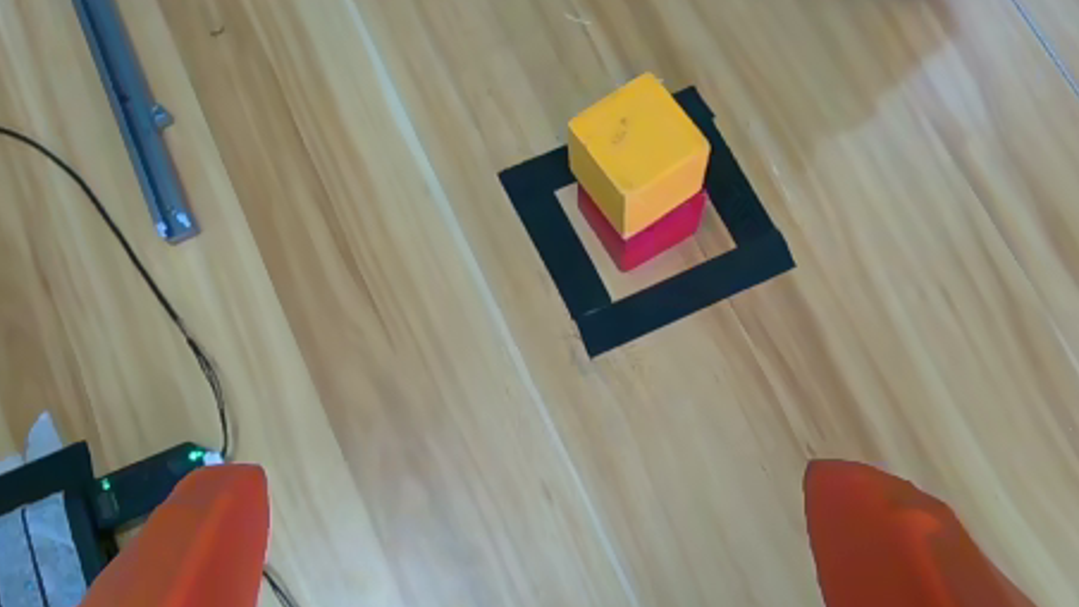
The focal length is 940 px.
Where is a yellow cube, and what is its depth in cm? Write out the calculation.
Position in the image: (636, 149)
Endpoints: (601, 102), (674, 206)
Span in pixels = sqrt((674 - 601)^2 + (206 - 102)^2) = 127 px
Physical span: about 5.0 cm
Distance from the camera = focal length * physical span / span in pixels = 940 * 5.0 / 127 = 37.0 cm
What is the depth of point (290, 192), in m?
0.452
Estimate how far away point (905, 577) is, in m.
0.114
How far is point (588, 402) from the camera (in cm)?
41.7
